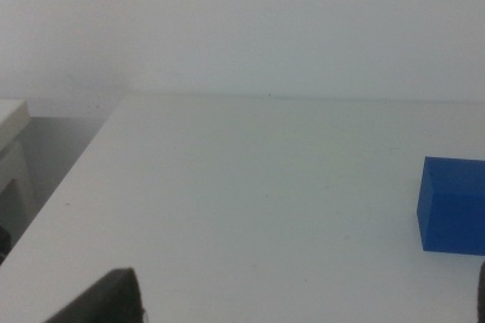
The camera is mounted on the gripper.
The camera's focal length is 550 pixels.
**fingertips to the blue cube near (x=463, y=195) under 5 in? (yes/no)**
no

